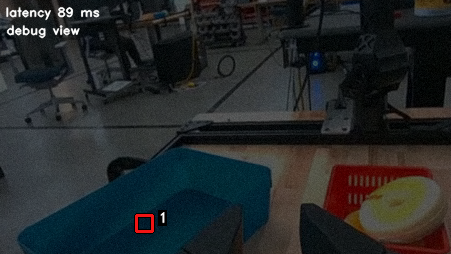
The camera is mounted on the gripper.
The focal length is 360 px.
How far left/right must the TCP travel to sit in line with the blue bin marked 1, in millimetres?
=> 145 millimetres left.
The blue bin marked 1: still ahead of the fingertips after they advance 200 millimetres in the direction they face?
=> Yes.
